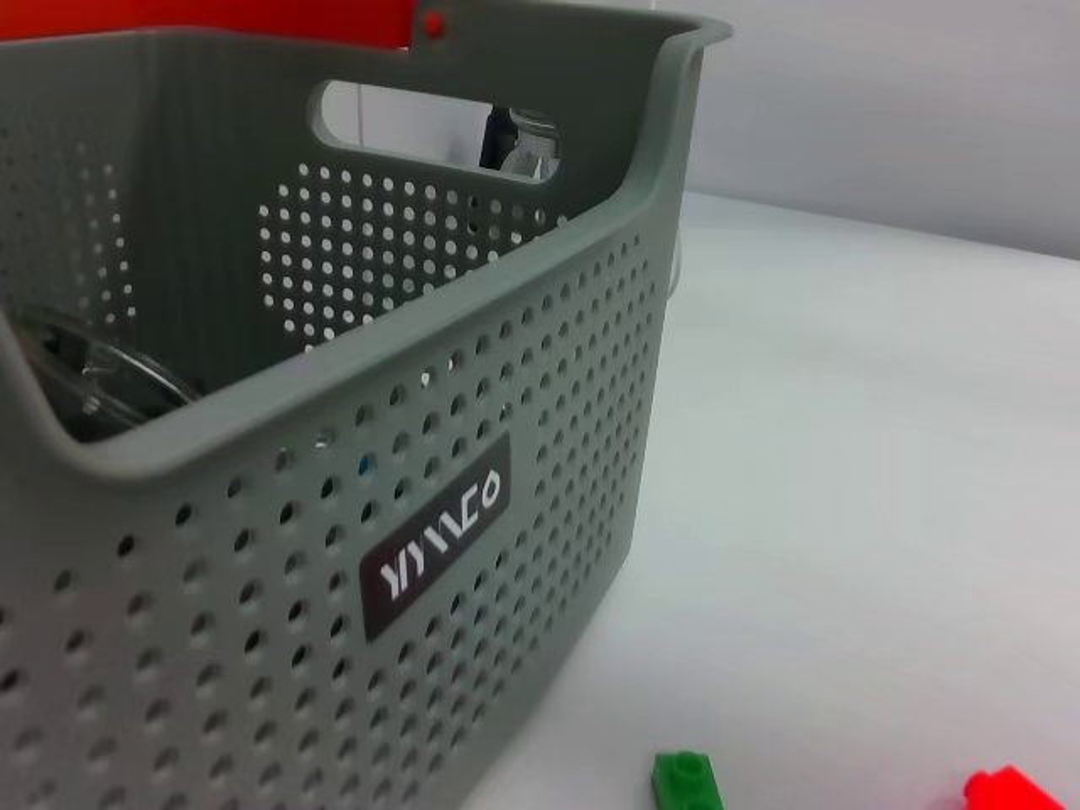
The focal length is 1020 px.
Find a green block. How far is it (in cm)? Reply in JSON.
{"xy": [684, 783], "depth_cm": 28.7}
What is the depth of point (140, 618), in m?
0.15
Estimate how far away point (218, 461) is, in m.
0.15
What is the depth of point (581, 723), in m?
0.32
